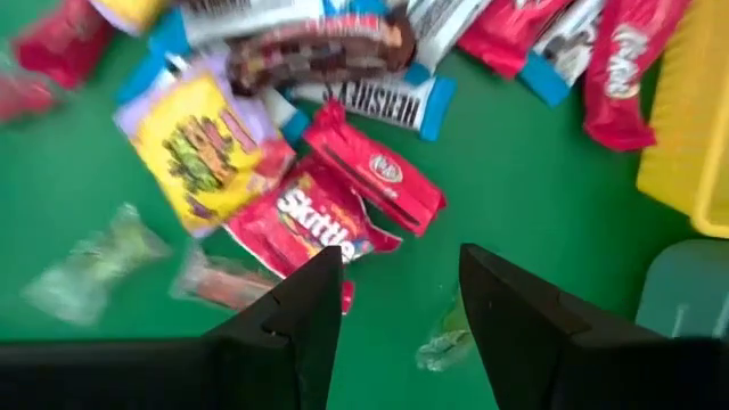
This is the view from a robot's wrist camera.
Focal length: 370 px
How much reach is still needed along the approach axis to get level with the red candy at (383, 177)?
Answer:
8.7 centimeters
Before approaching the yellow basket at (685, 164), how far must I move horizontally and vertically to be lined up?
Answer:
Right 12.9 centimeters, then up 1.6 centimeters
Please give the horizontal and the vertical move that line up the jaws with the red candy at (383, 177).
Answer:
Left 0.0 centimeters, then up 0.2 centimeters
